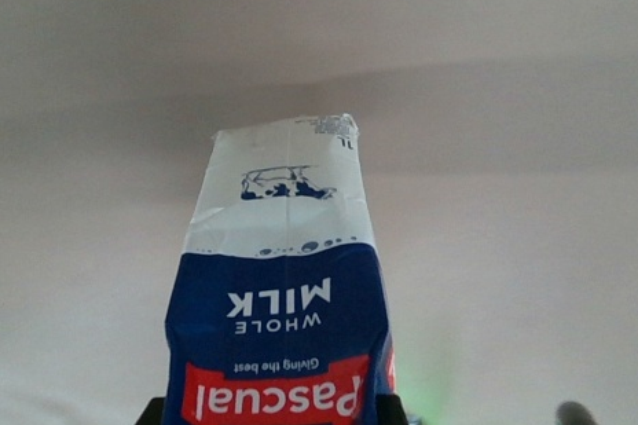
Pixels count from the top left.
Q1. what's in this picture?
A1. an upside-down carton of pascual whole milk in front of a plain pale background.

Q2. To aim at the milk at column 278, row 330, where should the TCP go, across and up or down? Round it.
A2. Right: 0 cm / up: 3 cm

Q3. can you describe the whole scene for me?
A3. a white, blue and red milk carton appears upside down at the bottom middle, with dark gripper-like parts on either side of it. behind it is a plain pale surface with a soft shadow band across the upper part. there's a faint green glow and a small blurry dark shape toward the lower right.

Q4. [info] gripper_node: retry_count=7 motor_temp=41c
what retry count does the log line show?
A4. 7 retries

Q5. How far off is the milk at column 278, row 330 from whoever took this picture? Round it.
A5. Around 15 cm

